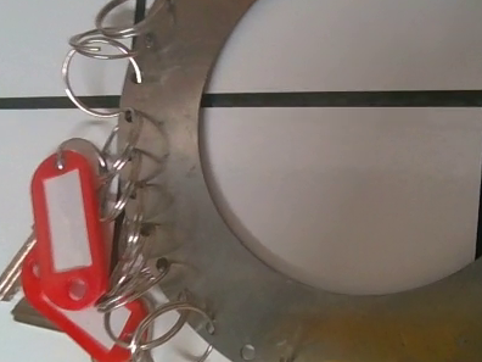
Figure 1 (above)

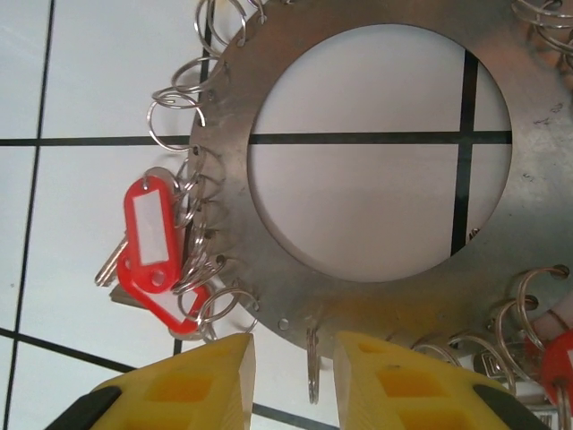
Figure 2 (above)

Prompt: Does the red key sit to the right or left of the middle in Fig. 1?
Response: Left.

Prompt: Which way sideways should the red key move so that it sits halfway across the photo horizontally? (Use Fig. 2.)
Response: Right.

